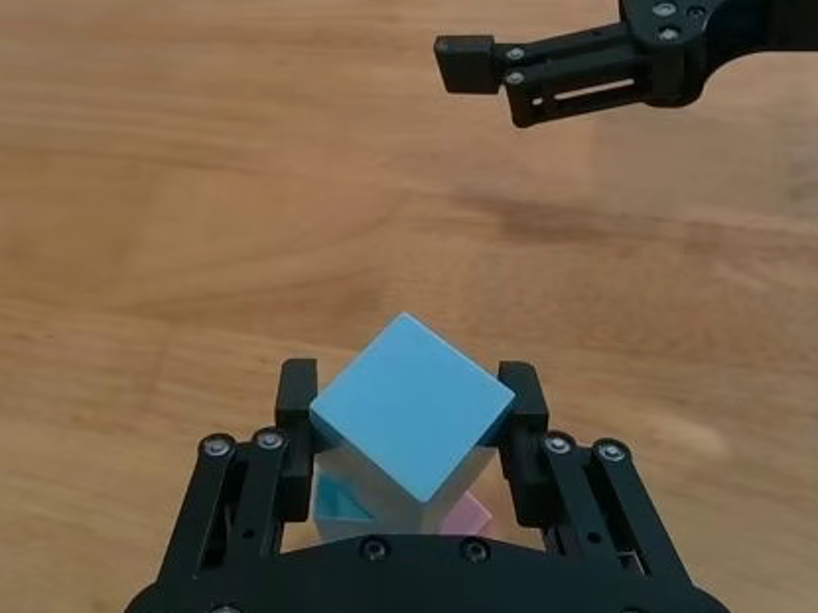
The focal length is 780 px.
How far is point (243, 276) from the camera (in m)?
0.300
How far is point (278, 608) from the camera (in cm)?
9.8
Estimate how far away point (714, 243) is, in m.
0.290
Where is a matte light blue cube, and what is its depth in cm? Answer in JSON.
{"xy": [405, 416], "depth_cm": 15.6}
